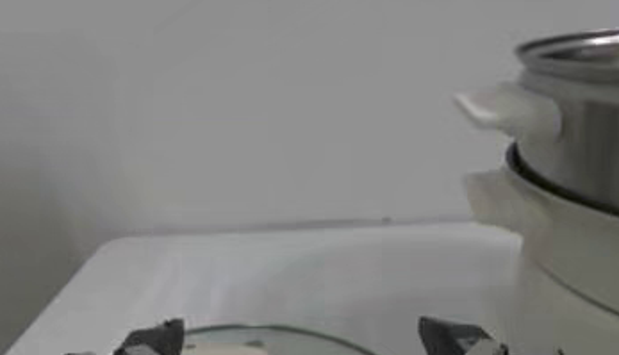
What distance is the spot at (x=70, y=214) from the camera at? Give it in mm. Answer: I'd say 711 millimetres.
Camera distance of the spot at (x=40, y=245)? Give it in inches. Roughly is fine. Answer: Around 28 inches.
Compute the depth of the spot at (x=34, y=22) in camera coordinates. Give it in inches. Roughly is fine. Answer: Approximately 25 inches.
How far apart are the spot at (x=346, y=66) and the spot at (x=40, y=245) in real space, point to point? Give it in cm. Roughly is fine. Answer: Somewhere around 44 centimetres.
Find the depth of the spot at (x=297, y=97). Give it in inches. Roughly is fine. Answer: About 26 inches from the camera.
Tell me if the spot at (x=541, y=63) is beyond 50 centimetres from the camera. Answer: no
